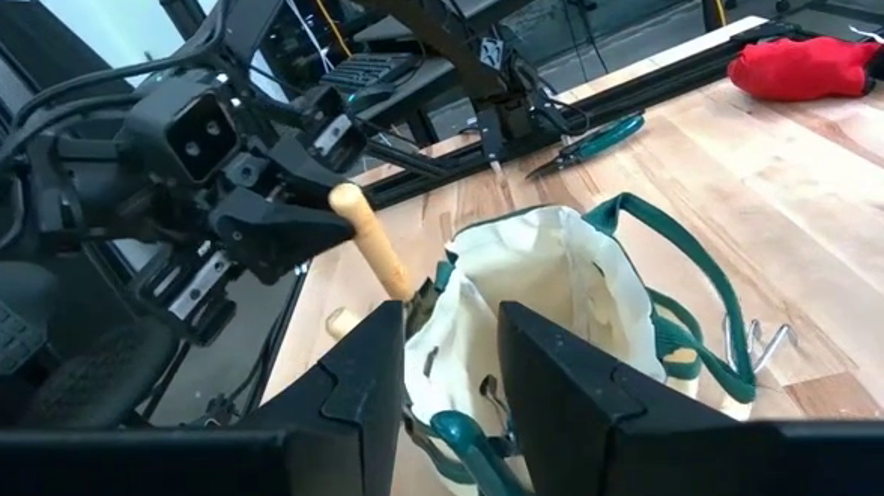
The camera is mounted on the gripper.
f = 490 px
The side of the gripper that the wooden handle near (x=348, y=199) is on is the left.
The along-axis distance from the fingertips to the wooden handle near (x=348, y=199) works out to 148 mm.
